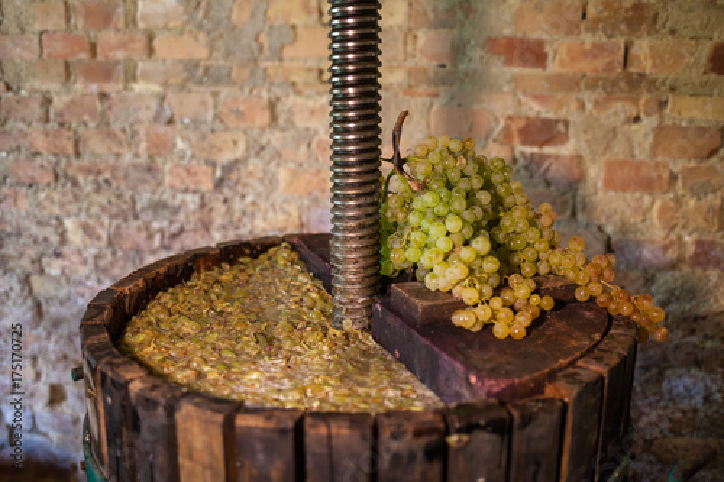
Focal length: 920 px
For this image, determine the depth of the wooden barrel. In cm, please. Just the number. 81.9
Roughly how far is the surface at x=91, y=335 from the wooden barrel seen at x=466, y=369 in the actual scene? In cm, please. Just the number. 37.4
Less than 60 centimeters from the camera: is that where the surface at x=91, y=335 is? nope
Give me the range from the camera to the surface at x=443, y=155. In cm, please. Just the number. 96.8
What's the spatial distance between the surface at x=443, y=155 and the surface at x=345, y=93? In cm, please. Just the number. 12.2
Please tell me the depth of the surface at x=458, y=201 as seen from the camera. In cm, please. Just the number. 93.0
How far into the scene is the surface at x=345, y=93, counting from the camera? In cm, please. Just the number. 94.7
